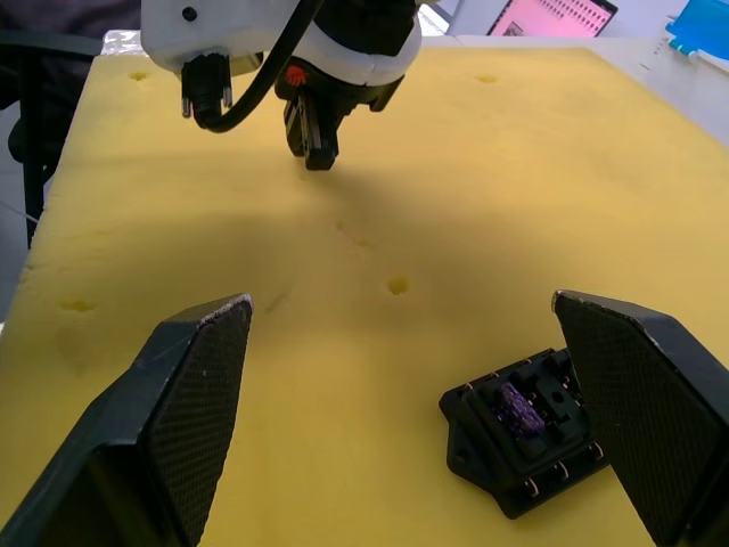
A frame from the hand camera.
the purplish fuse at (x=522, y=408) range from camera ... 158 mm
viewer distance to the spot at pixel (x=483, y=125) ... 364 mm
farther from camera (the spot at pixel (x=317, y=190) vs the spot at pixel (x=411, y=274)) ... the spot at pixel (x=317, y=190)
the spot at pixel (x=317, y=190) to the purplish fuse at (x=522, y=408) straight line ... 177 mm
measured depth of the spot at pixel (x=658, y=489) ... 69 mm
